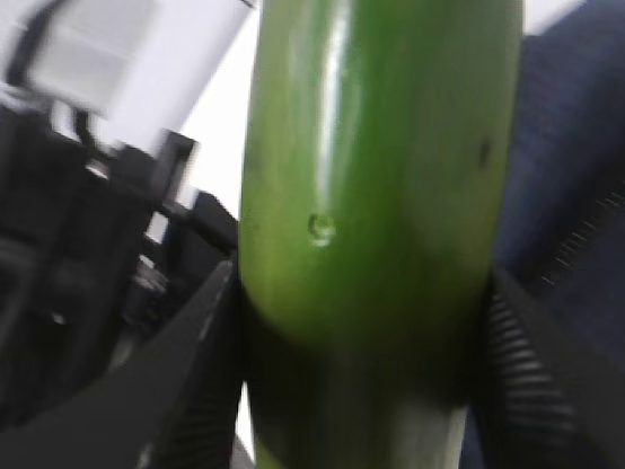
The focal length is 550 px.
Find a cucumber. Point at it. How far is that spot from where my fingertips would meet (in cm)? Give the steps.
Where the fingertips would meet: pixel (358, 293), depth ≈ 12.1 cm
Cucumber: pixel (385, 74), depth ≈ 7.7 cm
Ahead = object depth − fingertip depth = 7.7 − 12.1 = -4.4 cm
Right of the fingertips ≈ 0.4 cm
Down from the fingertips ≈ -4.0 cm
Distance = √(ahead² + right² + down²) = √((-4.4)² + 0.4² + (-4.0)²) = 6.0 cm
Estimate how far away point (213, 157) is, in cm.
65.2
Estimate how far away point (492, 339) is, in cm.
9.6
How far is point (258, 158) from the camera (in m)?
0.090
